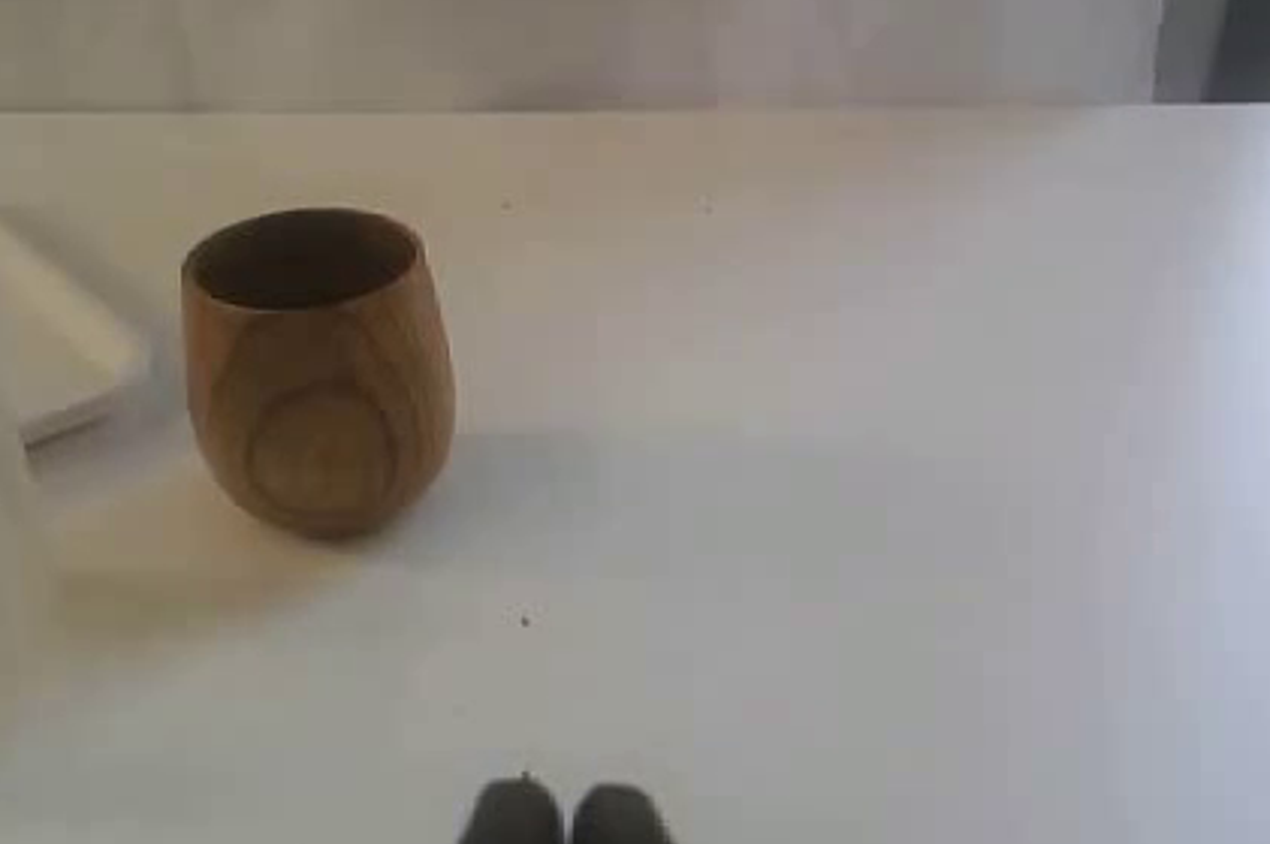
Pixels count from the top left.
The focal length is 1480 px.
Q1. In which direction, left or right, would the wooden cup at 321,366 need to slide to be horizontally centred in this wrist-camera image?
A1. right

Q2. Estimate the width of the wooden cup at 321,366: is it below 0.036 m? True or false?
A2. false

